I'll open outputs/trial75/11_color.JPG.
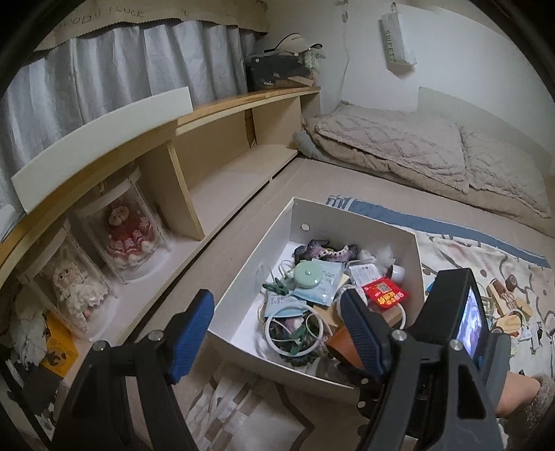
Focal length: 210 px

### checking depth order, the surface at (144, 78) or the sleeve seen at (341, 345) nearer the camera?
The sleeve seen at (341, 345)

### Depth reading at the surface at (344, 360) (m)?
~0.209 metres

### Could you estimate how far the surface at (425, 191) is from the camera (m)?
~0.700 metres

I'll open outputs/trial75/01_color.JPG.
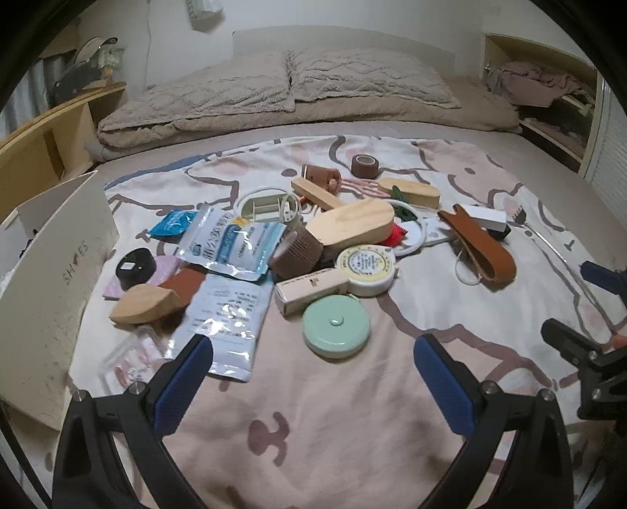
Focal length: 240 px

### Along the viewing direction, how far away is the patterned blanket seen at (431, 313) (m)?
~0.177 metres

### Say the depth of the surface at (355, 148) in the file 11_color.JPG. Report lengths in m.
~0.774 metres

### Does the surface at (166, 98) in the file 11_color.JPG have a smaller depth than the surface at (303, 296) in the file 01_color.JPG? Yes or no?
No

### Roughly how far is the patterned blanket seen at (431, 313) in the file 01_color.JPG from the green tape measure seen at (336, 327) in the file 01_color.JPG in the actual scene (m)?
~0.080 metres

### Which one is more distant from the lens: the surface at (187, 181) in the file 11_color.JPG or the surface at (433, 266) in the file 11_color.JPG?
The surface at (187, 181) in the file 11_color.JPG

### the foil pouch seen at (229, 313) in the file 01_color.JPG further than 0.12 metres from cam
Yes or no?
Yes

